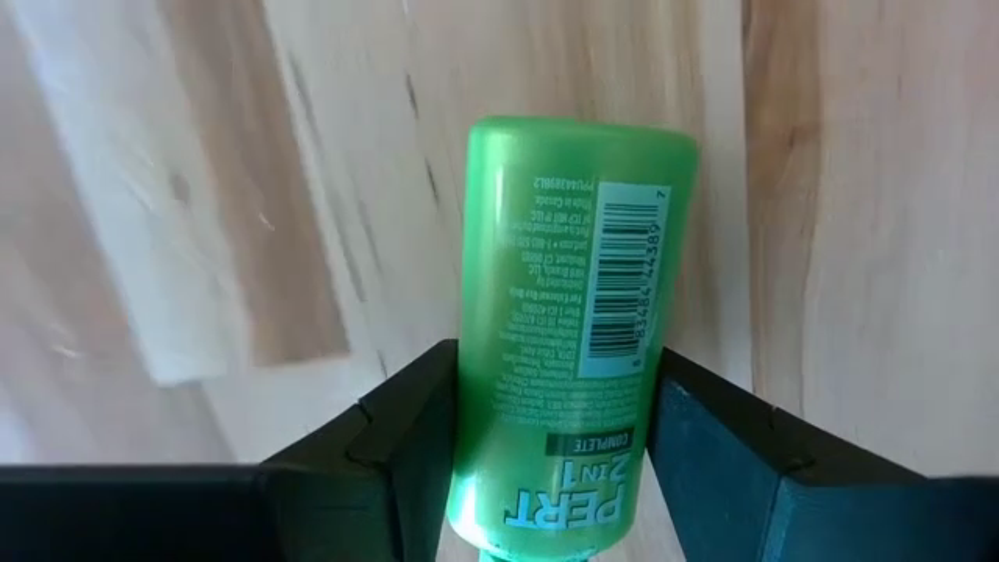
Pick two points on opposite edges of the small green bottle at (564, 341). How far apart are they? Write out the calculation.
True span ≈ 3.5 cm
Edges: (461, 336), (662, 347)
Apparent span = √((662 − 461)² + (347 − 336)²) = 201 px
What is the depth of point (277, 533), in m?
0.04
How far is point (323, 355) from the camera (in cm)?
11.2
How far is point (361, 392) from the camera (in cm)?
11.4
